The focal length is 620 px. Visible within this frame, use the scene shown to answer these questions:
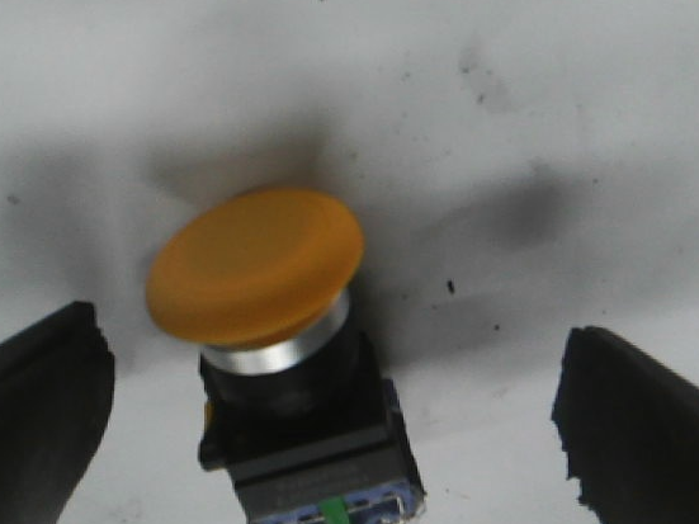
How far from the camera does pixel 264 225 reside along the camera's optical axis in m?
0.112

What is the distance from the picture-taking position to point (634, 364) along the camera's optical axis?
89 mm

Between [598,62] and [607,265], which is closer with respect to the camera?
[598,62]

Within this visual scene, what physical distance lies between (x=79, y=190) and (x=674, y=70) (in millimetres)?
117

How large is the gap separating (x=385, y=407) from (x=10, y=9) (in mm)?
95

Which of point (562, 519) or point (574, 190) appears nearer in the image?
point (574, 190)

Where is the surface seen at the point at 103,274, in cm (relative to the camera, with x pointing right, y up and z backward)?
(-5.0, -0.2, -12.7)

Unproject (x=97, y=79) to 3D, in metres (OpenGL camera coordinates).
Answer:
(-0.044, 0.032, -0.108)

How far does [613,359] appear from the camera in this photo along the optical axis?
9.3 cm

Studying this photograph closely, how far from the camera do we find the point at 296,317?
0.335 ft

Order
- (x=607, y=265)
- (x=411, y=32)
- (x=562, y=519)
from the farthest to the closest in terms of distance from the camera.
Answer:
(x=562, y=519) → (x=607, y=265) → (x=411, y=32)

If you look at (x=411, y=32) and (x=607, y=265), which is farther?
(x=607, y=265)

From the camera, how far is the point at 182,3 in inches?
4.08

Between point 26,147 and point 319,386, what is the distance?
0.068 metres

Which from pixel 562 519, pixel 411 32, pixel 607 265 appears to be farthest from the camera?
pixel 562 519

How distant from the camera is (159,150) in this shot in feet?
0.380

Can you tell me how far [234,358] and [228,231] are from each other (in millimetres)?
23

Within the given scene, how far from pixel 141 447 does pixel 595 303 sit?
110 millimetres

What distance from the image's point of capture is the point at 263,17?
0.106 metres

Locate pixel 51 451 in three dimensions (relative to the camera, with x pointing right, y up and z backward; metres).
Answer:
(-0.042, -0.027, -0.091)

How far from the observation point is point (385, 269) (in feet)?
0.441

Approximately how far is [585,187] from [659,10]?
36mm

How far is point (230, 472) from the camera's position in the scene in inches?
4.51
